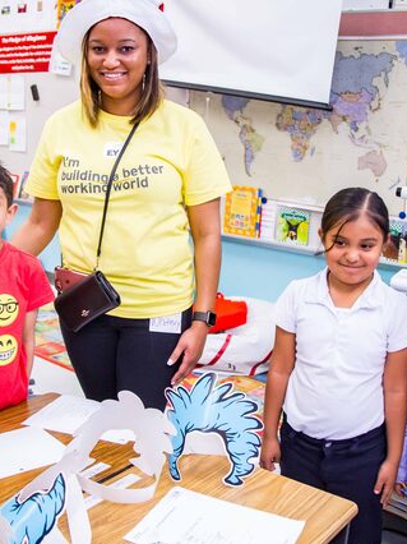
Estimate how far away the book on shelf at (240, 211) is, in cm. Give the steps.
Opposite edges: (242, 185), (242, 237)
True span ≈ 27.5 cm
Apparent span = 237 − 185 = 52 px
Focal length ≈ 660 px
Distance = focal length × true span / apparent span = 660 × 27.5 / 52 = 349.0 cm
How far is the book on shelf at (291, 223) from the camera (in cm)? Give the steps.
Opposite edges: (293, 207), (293, 245)
True span ≈ 19.2 cm
Apparent span = 245 − 207 = 38 px
Distance = focal length × true span / apparent span = 660 × 19.2 / 38 = 333.5 cm
